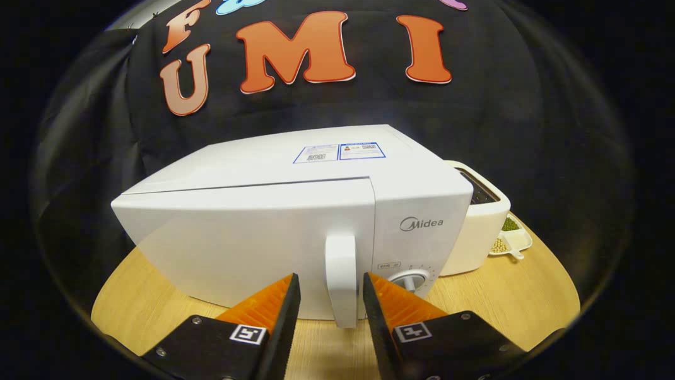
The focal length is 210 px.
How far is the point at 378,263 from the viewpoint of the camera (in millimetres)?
155

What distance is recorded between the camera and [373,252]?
0.482ft

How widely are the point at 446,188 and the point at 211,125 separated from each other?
733 millimetres

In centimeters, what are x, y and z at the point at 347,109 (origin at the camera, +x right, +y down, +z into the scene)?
(3.2, -26.4, 55.1)

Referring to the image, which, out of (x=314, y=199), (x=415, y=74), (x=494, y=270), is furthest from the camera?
(x=415, y=74)

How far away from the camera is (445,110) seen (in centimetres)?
52.4

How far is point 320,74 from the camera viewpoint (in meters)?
0.497

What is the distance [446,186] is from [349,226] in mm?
73

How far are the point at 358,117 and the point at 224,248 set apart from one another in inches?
20.92

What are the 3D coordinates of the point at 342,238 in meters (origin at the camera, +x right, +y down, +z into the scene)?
(0.004, 0.038, 0.135)

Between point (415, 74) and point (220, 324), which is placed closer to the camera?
point (220, 324)

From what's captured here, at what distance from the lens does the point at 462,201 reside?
12.7 centimetres

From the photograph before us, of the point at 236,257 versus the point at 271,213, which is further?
the point at 236,257

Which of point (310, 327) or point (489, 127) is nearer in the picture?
point (310, 327)

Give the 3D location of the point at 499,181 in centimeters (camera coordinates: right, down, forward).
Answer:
(63.6, -4.0, 62.7)

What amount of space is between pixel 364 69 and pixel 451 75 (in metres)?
0.272

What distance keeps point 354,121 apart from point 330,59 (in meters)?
0.227

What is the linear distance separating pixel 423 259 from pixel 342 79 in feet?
1.802

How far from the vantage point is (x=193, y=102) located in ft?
1.770

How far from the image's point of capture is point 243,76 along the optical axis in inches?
19.59

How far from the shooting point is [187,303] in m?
0.254

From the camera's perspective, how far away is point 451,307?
242 millimetres

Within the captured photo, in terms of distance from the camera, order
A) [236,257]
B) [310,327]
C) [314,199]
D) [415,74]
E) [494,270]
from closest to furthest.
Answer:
[314,199], [236,257], [310,327], [494,270], [415,74]
